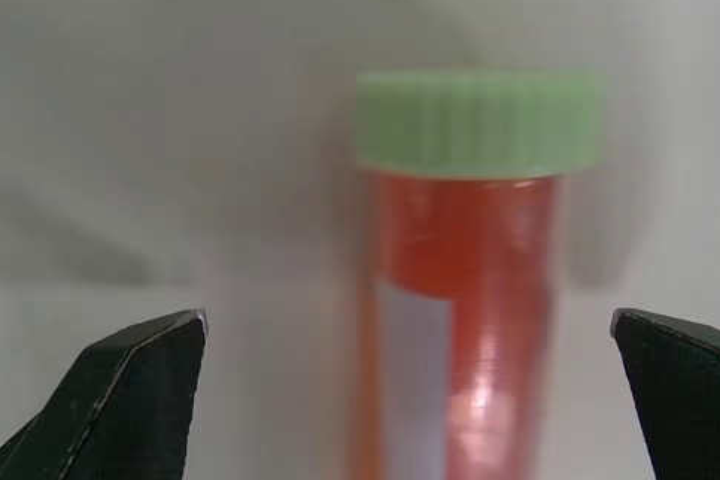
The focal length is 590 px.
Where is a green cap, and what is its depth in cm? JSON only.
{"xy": [500, 127], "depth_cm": 8.4}
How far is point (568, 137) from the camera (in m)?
0.09
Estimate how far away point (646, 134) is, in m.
0.10
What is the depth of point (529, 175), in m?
0.09
